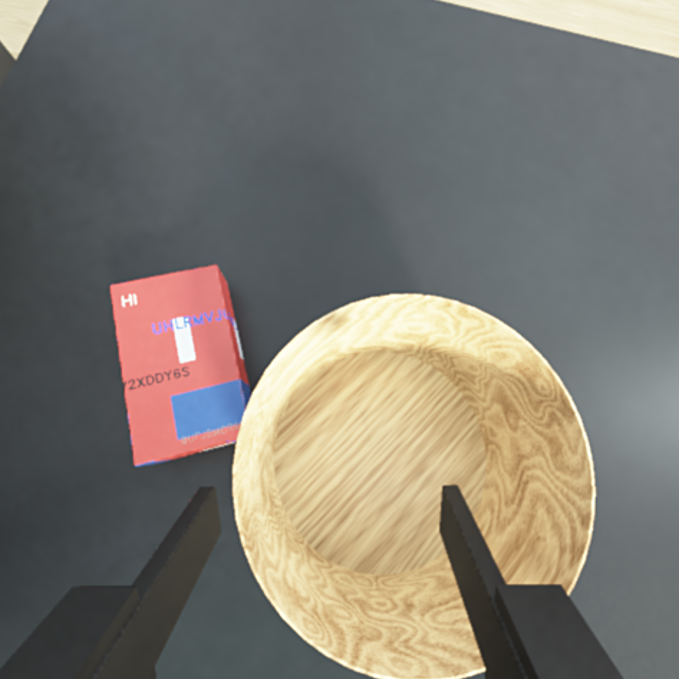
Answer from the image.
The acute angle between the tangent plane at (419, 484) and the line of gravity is 90°.
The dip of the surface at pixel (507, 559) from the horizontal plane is 87°.
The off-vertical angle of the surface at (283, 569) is 3°.
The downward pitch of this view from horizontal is 73°.
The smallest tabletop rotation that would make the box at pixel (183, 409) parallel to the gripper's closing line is 75°.
